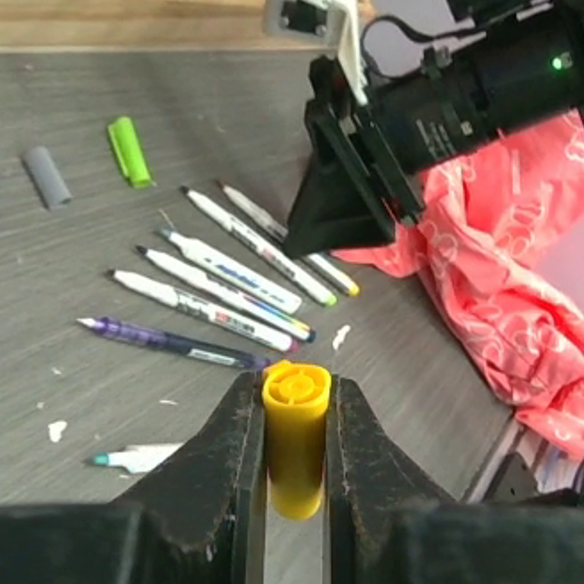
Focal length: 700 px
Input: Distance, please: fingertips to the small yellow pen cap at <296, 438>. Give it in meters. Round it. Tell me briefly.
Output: 0.03 m from the fingertips.
